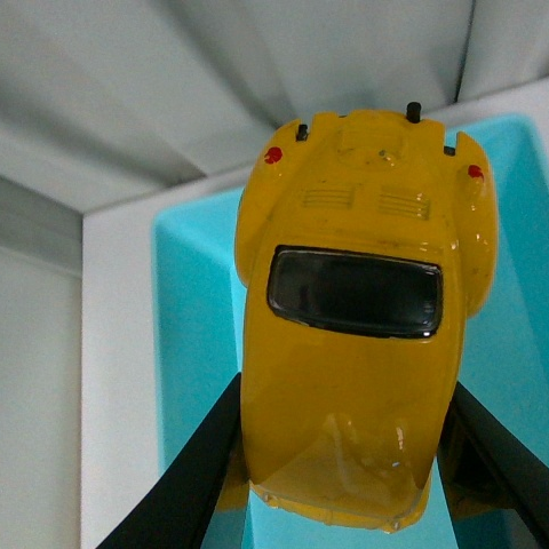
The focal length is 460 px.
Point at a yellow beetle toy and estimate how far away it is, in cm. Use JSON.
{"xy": [355, 342], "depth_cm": 7.1}
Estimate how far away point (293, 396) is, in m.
0.074
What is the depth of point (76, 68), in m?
0.259
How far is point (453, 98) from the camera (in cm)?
36.4
